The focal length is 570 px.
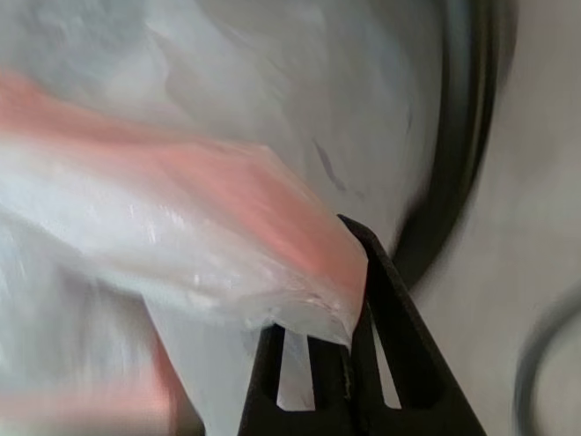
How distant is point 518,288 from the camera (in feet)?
1.318

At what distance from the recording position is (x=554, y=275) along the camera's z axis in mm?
387

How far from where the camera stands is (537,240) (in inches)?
15.11

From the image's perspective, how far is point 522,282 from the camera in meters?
0.399

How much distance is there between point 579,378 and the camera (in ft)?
1.366

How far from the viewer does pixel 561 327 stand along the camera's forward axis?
0.400 m

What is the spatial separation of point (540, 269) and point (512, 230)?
0.034m

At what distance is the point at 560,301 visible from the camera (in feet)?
1.287

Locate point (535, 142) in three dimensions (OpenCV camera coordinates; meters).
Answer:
(0.155, -0.048, 0.363)

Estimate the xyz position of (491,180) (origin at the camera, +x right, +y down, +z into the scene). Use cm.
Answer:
(13.6, -2.5, 38.5)

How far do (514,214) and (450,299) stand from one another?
0.273 ft

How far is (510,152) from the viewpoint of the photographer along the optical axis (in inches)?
14.67

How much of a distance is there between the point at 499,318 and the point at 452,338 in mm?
42

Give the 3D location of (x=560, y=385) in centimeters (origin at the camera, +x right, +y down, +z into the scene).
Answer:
(20.7, 12.8, 42.5)

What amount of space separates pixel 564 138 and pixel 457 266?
0.116m

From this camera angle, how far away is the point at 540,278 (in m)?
0.393
